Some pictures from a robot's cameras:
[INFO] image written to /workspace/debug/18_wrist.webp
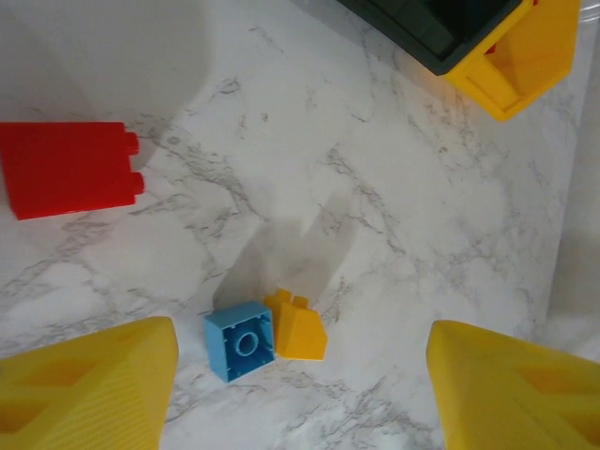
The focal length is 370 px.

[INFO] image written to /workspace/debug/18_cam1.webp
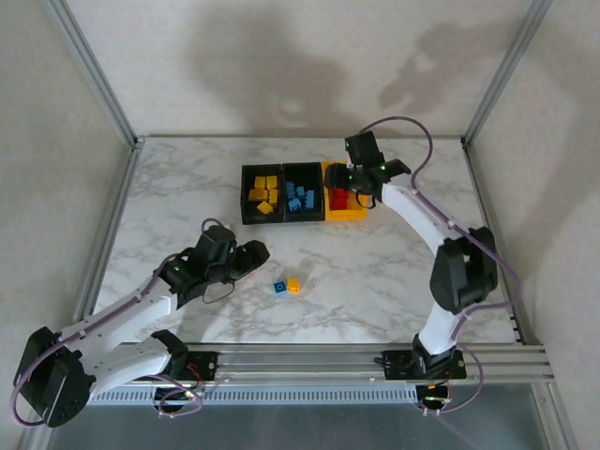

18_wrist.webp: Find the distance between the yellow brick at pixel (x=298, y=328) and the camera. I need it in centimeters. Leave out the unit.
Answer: 20.5
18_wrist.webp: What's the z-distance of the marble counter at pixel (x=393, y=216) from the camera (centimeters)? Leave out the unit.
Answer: 30.4
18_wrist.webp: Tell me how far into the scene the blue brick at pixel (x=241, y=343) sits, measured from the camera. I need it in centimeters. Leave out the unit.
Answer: 19.8
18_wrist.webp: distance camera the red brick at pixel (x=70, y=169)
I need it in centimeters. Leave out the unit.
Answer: 12.7
